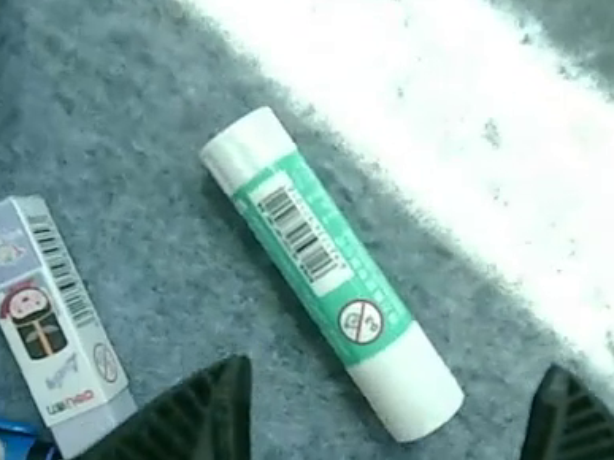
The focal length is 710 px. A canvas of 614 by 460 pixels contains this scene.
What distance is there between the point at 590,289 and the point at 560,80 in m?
0.052

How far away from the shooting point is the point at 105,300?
0.175 meters

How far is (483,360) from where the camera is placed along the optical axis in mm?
177

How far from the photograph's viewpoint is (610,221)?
17.6 cm

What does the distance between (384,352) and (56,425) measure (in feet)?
0.248

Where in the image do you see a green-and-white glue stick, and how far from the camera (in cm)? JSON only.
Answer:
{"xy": [333, 272], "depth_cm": 15.7}

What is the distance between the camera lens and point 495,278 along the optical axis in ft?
0.577

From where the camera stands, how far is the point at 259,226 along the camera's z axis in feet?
0.527

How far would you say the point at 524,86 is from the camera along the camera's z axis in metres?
0.175

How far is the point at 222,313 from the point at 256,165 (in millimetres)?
40

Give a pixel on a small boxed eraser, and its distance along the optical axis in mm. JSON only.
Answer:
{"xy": [45, 311], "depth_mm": 159}

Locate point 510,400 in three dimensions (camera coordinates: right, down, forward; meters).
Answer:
(0.050, 0.042, 0.177)

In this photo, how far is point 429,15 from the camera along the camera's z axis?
0.174 metres

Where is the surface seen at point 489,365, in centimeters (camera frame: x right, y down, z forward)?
(4.5, 3.4, 17.7)

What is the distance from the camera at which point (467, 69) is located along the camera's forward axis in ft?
0.572
